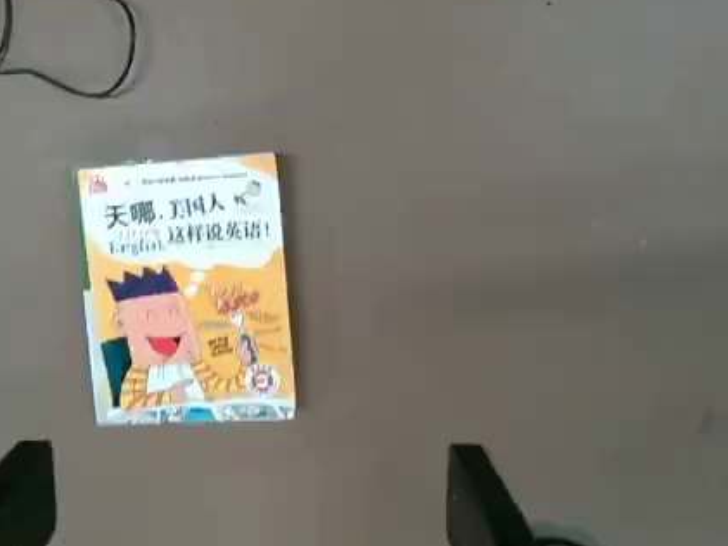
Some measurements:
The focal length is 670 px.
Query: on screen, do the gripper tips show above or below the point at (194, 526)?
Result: Above
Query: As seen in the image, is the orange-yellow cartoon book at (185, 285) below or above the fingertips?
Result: Above
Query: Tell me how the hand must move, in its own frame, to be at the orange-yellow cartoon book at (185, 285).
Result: Left by 9.1 cm, down by 4.9 cm, forward by 43.4 cm
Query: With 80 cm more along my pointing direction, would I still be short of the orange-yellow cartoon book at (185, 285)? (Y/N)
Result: N
